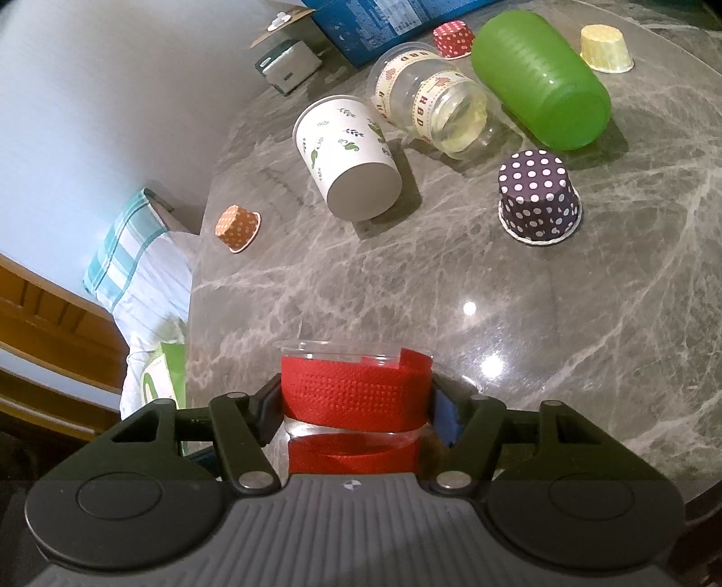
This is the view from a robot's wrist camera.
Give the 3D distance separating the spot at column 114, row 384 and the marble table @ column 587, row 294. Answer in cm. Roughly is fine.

208

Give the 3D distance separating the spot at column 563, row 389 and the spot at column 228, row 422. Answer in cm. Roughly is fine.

13

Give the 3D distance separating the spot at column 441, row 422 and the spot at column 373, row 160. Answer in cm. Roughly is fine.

15

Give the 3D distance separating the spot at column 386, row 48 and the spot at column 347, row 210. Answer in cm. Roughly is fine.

30

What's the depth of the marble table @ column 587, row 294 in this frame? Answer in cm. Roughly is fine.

13

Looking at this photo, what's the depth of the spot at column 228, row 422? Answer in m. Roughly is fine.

0.08

